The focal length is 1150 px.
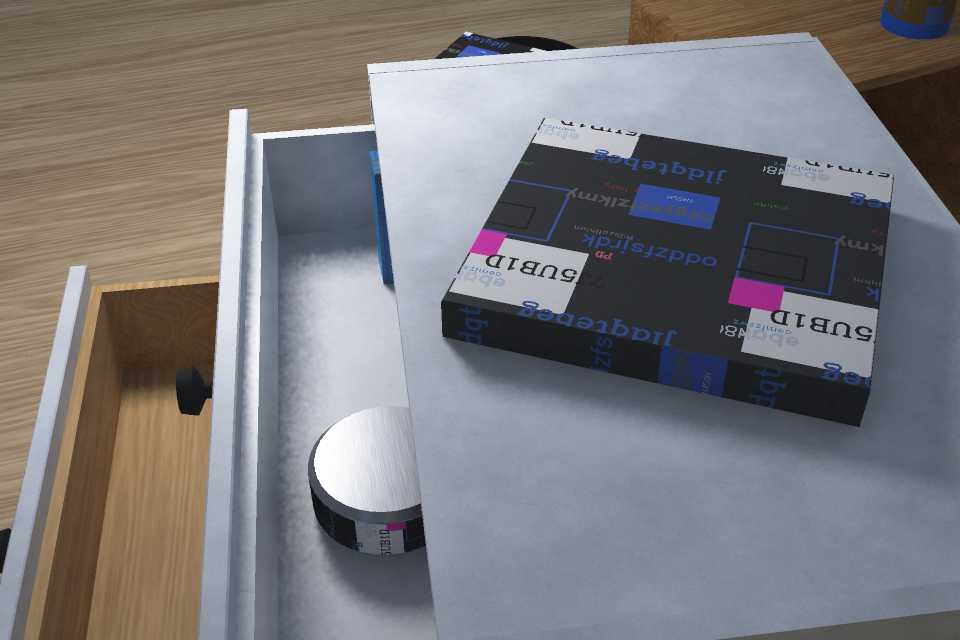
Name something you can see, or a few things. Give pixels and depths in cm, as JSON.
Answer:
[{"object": "box", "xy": [683, 268], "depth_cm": 57.5}]

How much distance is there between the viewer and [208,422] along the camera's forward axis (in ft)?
2.812

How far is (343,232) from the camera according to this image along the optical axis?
83.6 centimetres

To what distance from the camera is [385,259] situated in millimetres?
775

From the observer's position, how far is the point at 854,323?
1.780 ft

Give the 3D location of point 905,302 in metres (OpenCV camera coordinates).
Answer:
(0.219, -0.009, 0.591)

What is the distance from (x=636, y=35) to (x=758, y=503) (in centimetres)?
76.4

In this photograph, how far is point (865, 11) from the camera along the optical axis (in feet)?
3.680

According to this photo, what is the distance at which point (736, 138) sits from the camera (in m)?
0.712

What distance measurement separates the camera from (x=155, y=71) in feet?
5.056

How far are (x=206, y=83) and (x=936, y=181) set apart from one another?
36.06 inches

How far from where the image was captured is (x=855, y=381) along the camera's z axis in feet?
1.682

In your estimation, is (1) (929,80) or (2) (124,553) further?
(1) (929,80)

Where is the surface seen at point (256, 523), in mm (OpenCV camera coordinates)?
(-103, 94, 531)

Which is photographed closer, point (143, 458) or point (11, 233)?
point (143, 458)

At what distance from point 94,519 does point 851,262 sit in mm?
506

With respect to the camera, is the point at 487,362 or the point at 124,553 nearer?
the point at 487,362

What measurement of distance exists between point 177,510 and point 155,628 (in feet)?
0.312
